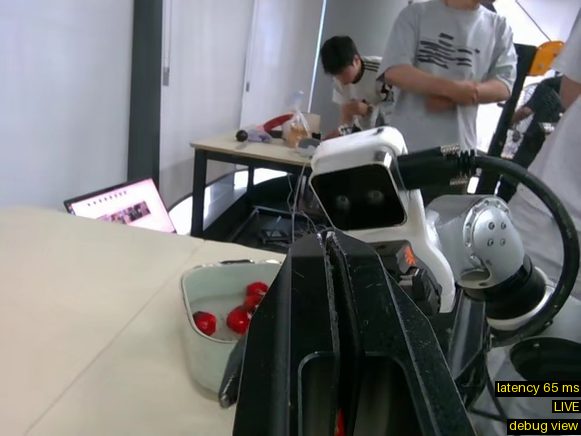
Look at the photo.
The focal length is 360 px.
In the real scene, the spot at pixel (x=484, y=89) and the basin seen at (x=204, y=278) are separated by 44.1 inches, point to point.
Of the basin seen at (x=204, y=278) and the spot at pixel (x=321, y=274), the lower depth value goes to the spot at pixel (x=321, y=274).
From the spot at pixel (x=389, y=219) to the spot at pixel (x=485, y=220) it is 4.7 inches.
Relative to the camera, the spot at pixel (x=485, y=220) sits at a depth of 10.1 inches.
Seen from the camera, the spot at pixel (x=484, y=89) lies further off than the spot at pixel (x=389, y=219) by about 37.8 inches.
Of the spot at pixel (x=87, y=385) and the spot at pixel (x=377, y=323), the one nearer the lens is the spot at pixel (x=377, y=323).
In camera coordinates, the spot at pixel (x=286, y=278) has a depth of 2.8 inches.
